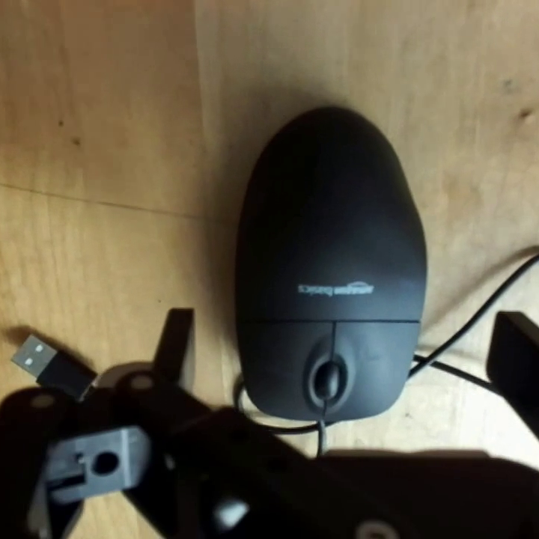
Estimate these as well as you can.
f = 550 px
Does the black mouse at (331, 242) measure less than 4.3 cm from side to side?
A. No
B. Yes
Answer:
A
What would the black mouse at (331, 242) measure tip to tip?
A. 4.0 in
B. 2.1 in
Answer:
A
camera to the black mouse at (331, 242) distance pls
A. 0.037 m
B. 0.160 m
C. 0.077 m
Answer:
B
